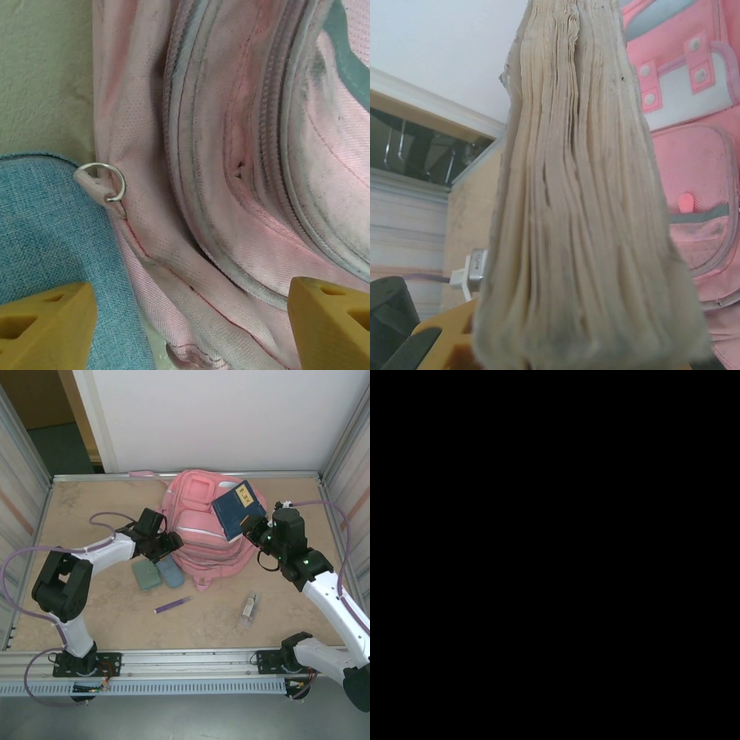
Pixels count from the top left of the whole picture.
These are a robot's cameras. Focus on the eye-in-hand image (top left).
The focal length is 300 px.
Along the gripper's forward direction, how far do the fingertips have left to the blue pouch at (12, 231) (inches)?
0.3 in

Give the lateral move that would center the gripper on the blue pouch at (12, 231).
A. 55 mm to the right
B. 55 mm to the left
B

